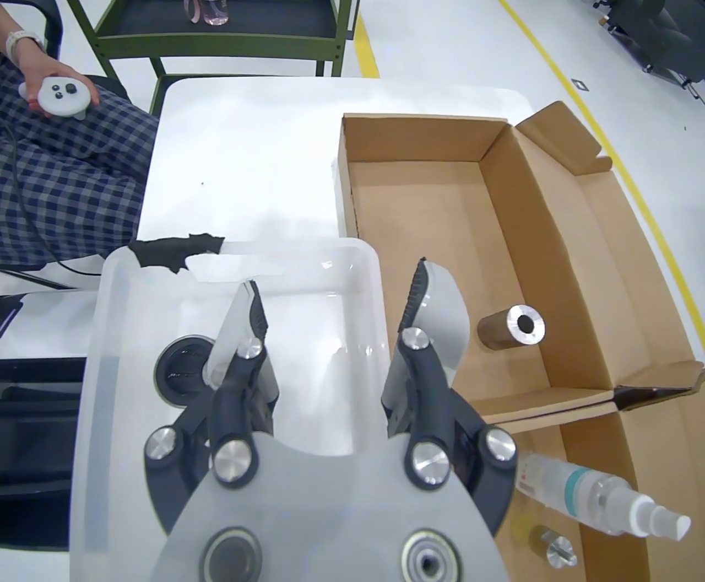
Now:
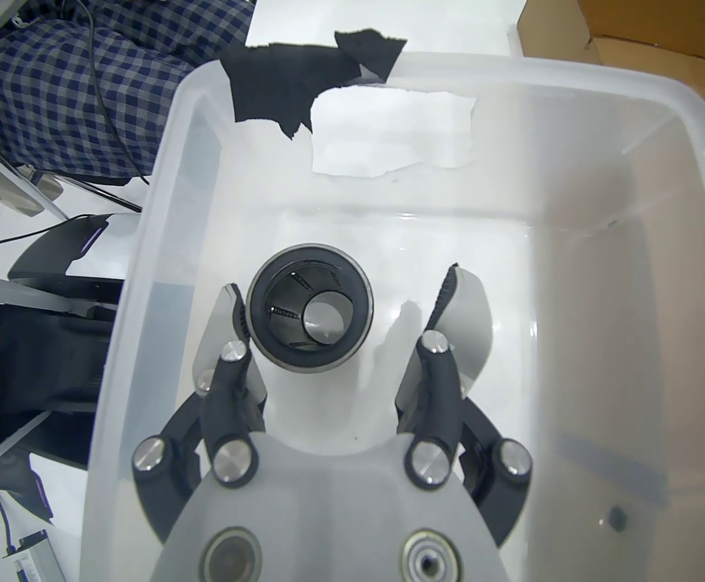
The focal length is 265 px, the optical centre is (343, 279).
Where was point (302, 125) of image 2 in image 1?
[181, 268]
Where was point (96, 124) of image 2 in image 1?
[18, 225]
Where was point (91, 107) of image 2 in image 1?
[13, 212]
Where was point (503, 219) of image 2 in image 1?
[328, 292]
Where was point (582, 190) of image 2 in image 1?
[352, 279]
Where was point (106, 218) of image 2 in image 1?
[20, 298]
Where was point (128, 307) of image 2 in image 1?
[86, 384]
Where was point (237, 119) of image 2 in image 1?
[141, 266]
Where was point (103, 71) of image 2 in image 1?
[25, 182]
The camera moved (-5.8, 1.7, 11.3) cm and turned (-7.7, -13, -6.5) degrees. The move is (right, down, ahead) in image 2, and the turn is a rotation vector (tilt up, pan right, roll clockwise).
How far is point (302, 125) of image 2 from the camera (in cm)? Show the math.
Match in image 1: (181, 268)
Lens distortion: small
Without the rotation = (181, 268) rotated by (7.7, 13, 6.5) degrees = (256, 221)
Disparity in y = 221 - 125 = 96 px
Pixels from centre = 221 - 279 = -58 px
Depth = (focal length * move down - pixels from centre * move ahead) / disparity = (265 * 1.7 - (-58) * 11.3) / 96 = (450.5 - (-655.4)) / 96 = 1105.9 / 96 = 11.5 cm
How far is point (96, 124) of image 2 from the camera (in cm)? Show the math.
Match in image 1: (18, 225)
Lens distortion: too large to triangulate
Depth ≈ 30.9 cm
